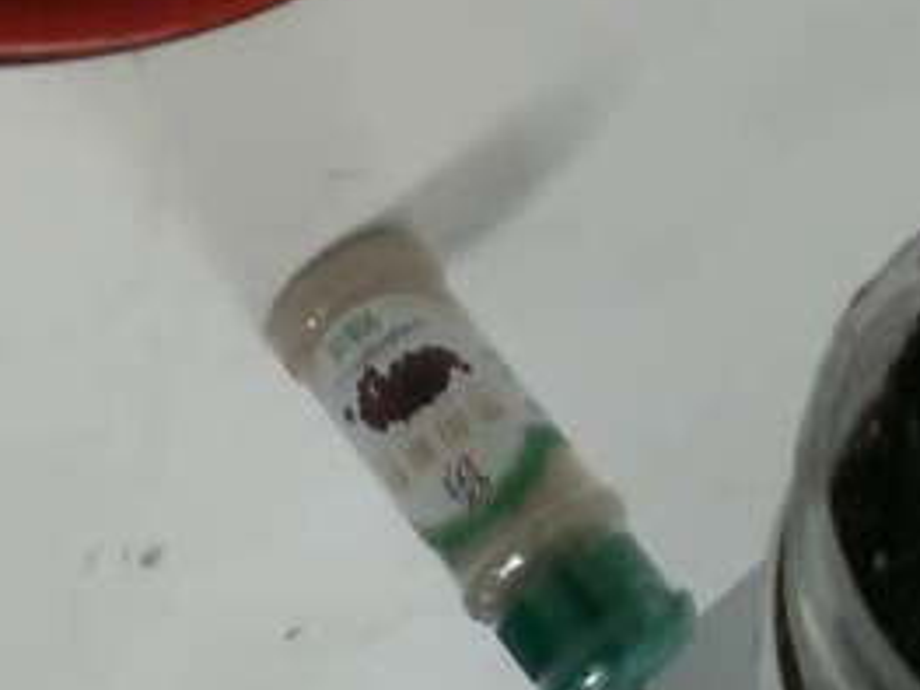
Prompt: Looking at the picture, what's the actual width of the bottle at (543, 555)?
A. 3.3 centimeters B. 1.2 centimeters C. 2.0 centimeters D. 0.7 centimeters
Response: A

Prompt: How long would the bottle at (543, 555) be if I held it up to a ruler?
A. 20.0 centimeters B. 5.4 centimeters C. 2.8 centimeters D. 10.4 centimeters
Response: D

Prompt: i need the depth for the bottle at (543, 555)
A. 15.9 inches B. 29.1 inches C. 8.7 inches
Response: A

